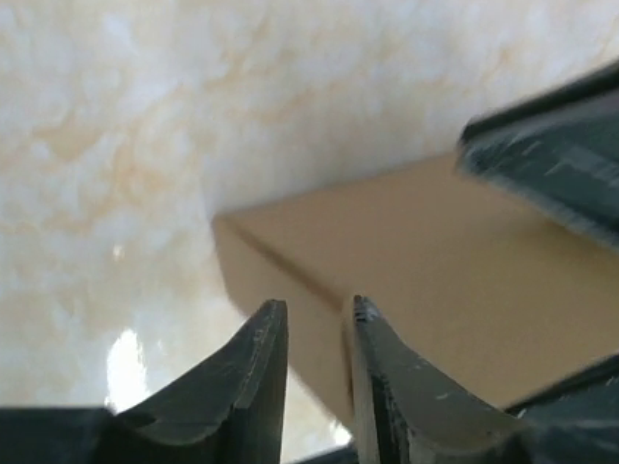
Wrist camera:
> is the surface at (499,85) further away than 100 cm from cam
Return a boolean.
false
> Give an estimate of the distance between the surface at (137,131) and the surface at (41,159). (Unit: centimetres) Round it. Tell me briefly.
Somewhere around 6 cm.
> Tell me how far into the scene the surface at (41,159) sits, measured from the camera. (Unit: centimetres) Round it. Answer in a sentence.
The camera is 35 cm from the surface at (41,159).
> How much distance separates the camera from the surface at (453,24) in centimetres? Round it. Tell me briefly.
Roughly 47 cm from the viewpoint.
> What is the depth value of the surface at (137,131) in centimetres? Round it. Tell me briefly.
Around 37 cm.
